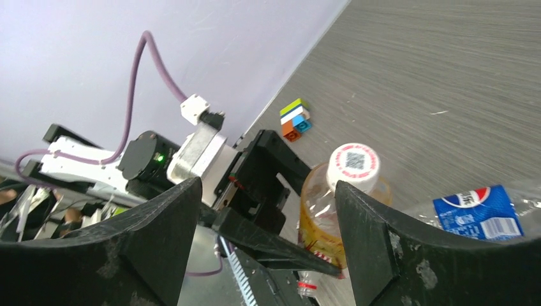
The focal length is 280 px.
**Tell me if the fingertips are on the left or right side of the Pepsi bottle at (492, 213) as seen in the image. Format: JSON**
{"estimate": "left"}

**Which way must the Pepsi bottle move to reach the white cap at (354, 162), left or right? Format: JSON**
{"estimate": "left"}

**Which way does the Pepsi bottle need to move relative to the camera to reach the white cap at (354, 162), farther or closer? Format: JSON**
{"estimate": "closer"}

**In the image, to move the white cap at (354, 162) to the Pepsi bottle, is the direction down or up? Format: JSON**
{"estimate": "down"}

